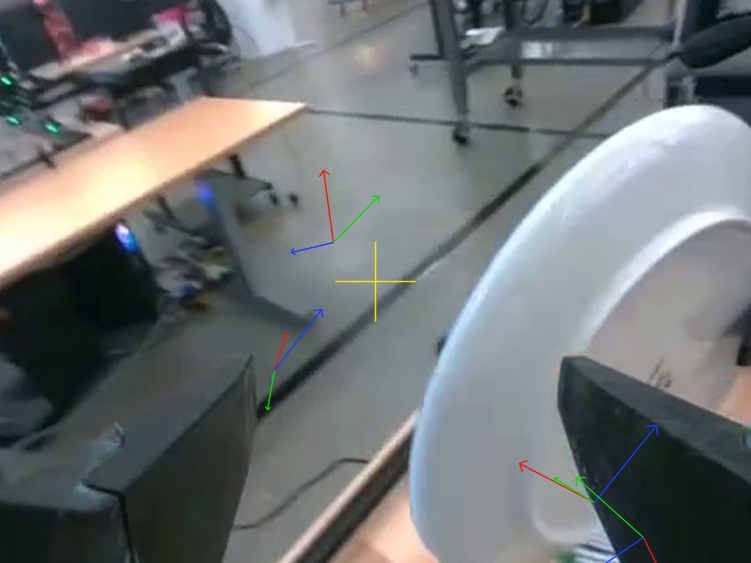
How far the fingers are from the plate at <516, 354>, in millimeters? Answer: 64 millimetres
